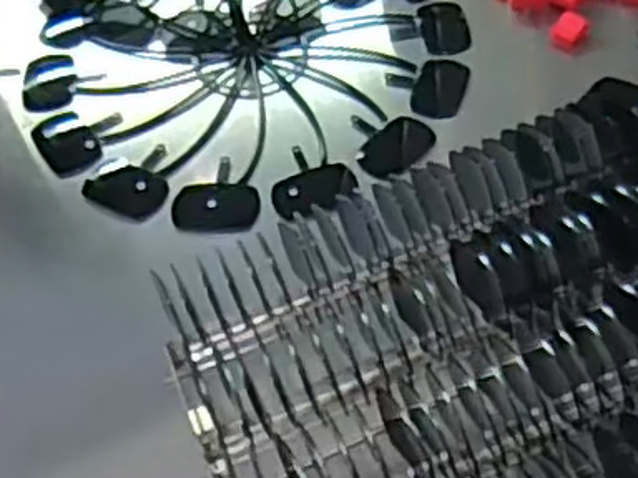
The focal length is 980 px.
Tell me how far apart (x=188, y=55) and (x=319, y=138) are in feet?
0.459

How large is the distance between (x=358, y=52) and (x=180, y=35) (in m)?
0.143

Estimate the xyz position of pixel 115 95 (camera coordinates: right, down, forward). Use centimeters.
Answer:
(-15.0, -10.8, 75.0)

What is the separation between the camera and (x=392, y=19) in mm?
767

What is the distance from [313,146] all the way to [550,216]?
0.205 meters

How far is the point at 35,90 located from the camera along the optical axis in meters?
0.850

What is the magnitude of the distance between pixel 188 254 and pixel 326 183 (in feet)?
0.345

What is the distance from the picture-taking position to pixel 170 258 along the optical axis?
0.678 m

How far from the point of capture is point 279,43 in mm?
761

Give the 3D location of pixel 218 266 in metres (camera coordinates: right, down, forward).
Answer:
(-0.067, 0.018, 0.675)

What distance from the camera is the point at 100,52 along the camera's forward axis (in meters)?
0.778

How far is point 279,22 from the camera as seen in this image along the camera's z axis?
776 mm

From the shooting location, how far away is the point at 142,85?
2.466 ft

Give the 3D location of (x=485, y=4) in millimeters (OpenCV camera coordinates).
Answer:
(134, -189, 770)

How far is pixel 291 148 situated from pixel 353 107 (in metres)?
0.057

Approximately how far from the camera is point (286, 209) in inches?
26.67

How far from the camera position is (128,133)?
28.61 inches

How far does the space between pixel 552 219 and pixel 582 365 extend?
87mm
